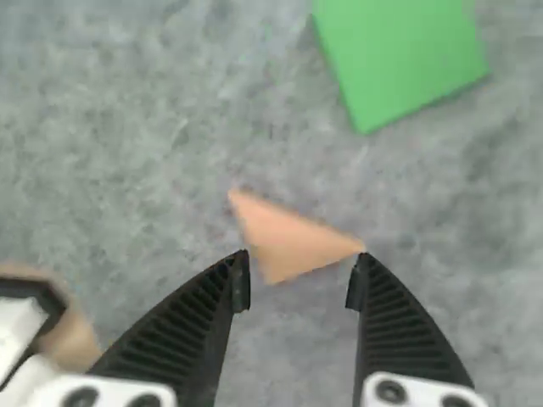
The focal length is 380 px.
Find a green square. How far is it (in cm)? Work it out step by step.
Position in the image: (400, 54)
Opposite edges: (333, 69), (467, 15)
Span in pixels = √((467 − 333)² + (69 − 15)²) = 144 px
Real span ≈ 3.5 cm
Distance from the camera = focal length × real span ÷ span in pixels = 380 × 3.5 ÷ 144 = 9.2 cm
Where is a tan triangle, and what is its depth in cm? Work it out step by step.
Position in the image: (291, 245)
Opposite edges: (271, 282), (299, 215)
Span in pixels = √((299 − 271)² + (282 − 215)²) = 73 px
Real span ≈ 2.4 cm
Distance from the camera = focal length × real span ÷ span in pixels = 380 × 2.4 ÷ 73 = 12.5 cm
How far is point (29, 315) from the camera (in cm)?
13.1
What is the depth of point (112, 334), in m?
0.15
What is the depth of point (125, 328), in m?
0.14
